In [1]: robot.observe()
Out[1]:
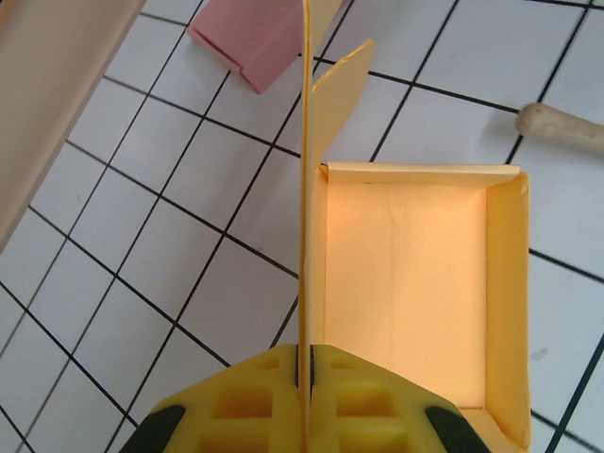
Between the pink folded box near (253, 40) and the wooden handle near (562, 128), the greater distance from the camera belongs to the pink folded box.
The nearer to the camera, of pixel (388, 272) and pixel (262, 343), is pixel (388, 272).
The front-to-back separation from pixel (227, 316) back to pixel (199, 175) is 5.2cm.
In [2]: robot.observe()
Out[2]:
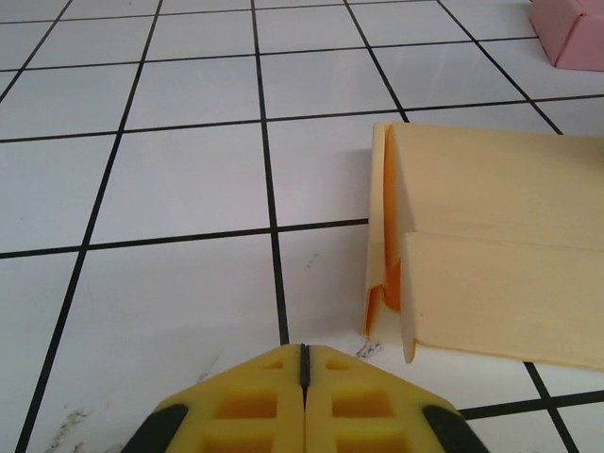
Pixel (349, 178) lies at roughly 22.6cm from the camera.
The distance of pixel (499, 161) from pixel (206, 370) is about 15.2cm.
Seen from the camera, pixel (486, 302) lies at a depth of 9.9cm.
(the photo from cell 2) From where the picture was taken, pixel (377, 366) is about 15.4cm away.
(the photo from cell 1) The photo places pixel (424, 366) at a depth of 21.5cm.
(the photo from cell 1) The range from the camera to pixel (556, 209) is 26.7cm.
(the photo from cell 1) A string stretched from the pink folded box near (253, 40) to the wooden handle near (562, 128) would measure 27.3cm.
